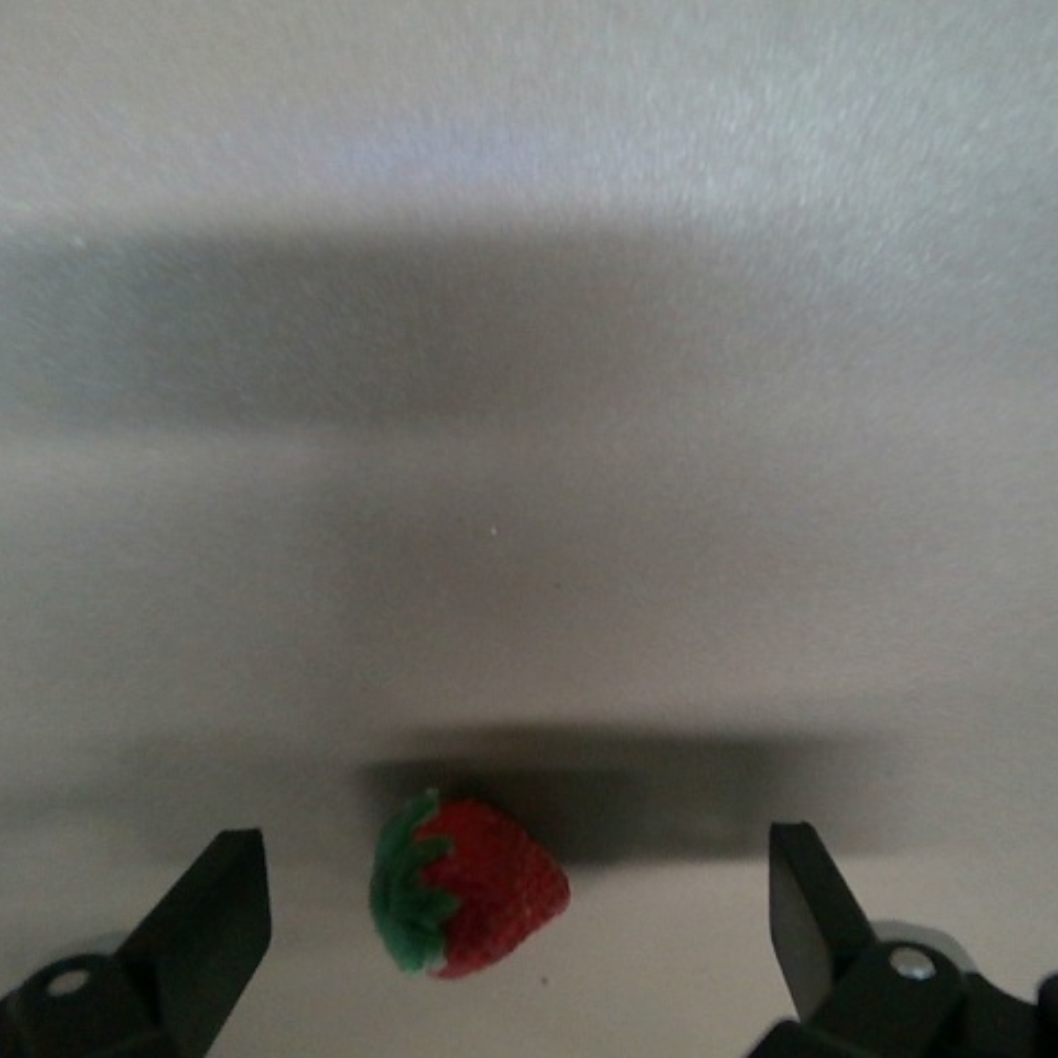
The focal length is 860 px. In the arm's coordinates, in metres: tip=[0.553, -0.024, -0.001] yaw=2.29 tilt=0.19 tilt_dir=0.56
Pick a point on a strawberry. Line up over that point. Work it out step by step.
Strawberry: pixel (466, 887)
Going straight down, the gripper lands at: (520, 842)
Gap right in the image ≈ -0.007 m
Gap up in the image ≈ 0.004 m
Image right, in the arm's axes = (cos(yaw), sin(yaw)) = (cos(2.29), sin(2.29)) = (-0.659, 0.752)
Image up, in the arm's axes = (-sin(yaw), cos(yaw)) = (-0.752, -0.659)
Move = gap right × image right + gap up × image up = -0.007 × (-0.659, 0.752) + 0.004 × (-0.752, -0.659) = (0.002, -0.008) m
Target = tip + move = (0.553, -0.024) + (0.002, -0.008) = (0.555, -0.032) m
Distance to move = √(0.002² + (-0.008)²) = 0.008 m
Lined up before the move (within 0.02 m)? 0.008 < 0.02, so yes
